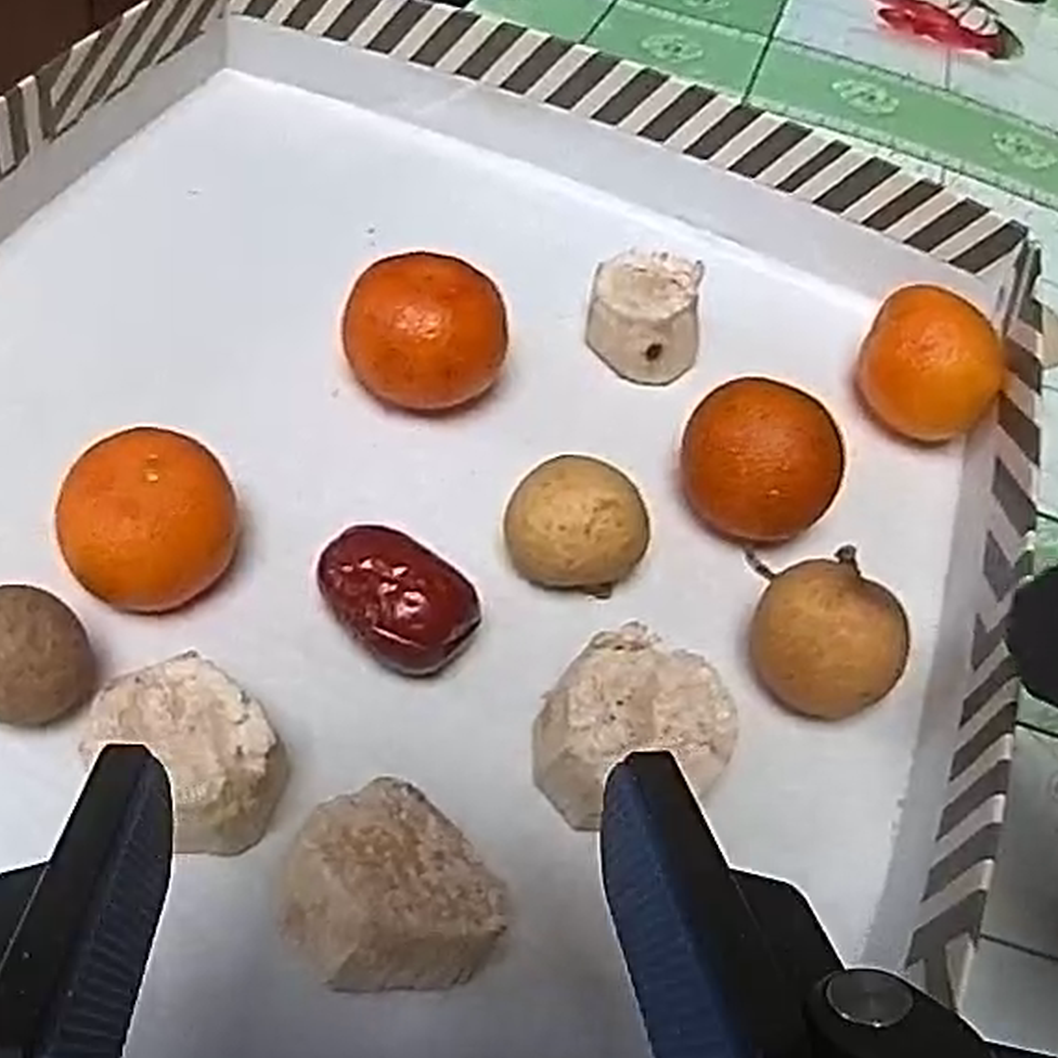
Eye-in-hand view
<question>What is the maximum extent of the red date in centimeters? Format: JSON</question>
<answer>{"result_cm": 2.7}</answer>
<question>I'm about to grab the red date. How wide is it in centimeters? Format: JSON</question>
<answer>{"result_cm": 1.8}</answer>
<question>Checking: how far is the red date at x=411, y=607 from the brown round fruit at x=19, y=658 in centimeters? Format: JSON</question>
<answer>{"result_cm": 6.2}</answer>
